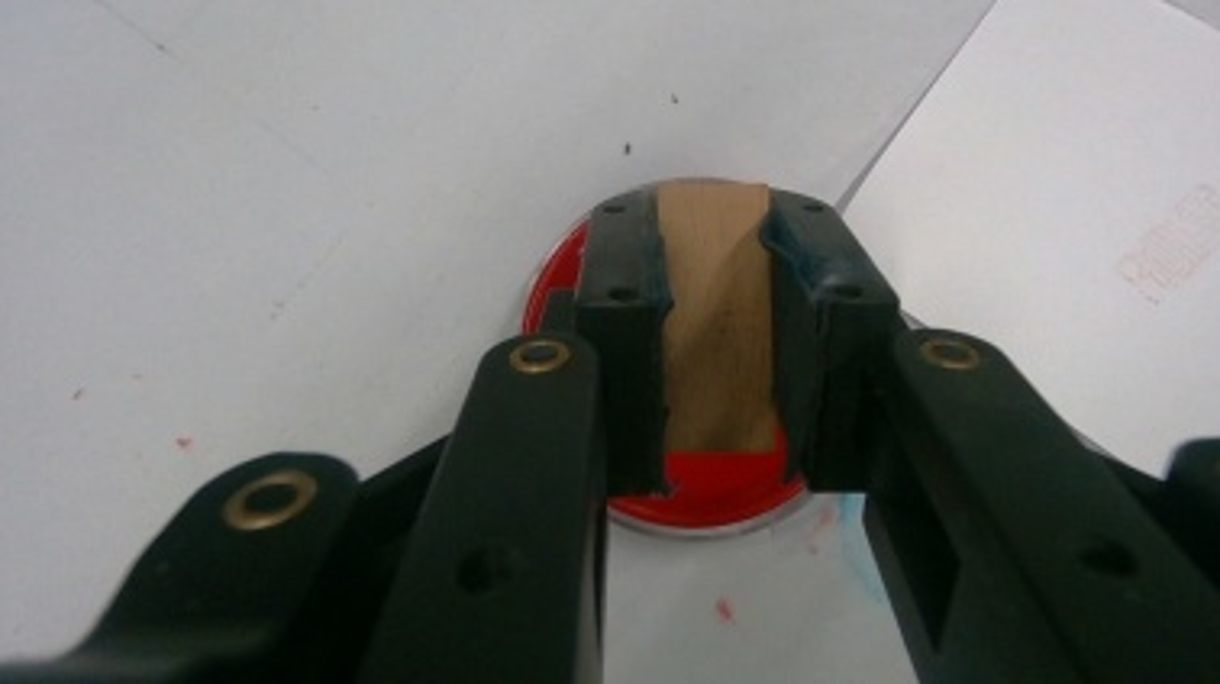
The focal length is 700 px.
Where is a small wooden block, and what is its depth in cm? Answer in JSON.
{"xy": [711, 211], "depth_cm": 10.4}
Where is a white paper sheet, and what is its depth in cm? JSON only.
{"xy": [1102, 217], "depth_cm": 16.6}
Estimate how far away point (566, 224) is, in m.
0.176
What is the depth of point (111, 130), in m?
0.192
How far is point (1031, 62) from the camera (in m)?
0.176
